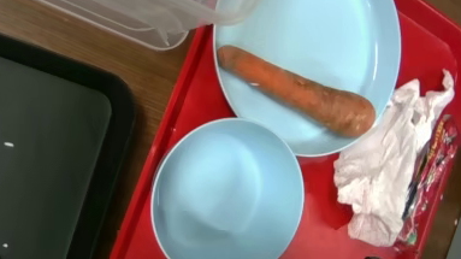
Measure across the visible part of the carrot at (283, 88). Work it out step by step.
Actual size ≈ 13.6 cm
Opposite edges: (220, 64), (373, 123)
Size in pixels = √((373 - 220)² + (123 - 64)²) = 164 px
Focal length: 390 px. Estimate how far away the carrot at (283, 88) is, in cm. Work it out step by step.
Distance = focal length · actual size / size in pixels = 390 · 13.6 / 164 = 32.3 cm
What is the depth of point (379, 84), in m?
0.354
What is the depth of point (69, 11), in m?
0.276
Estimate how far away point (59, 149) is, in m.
0.280
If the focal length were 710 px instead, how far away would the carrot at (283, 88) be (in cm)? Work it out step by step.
Distance = focal length · actual size / size in pixels = 710 · 13.6 / 164 = 58.9 cm
